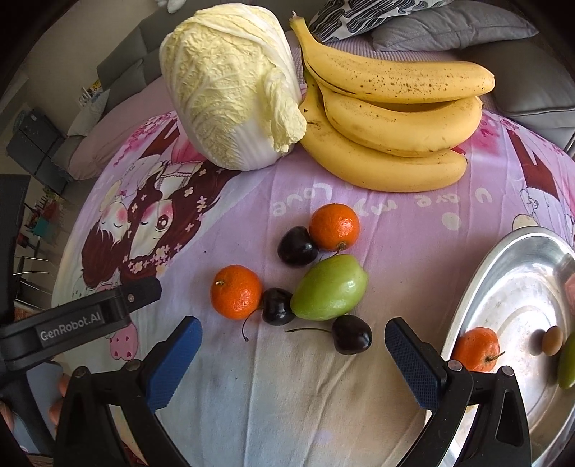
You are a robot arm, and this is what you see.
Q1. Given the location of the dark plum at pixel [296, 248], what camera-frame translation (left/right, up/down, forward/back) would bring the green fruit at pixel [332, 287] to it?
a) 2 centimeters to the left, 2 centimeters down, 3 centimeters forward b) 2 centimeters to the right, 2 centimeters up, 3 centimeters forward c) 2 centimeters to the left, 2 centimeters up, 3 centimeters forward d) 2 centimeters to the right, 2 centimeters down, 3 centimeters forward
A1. c

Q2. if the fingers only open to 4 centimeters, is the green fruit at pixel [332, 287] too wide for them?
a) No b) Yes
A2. b

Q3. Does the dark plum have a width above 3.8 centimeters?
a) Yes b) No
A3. b

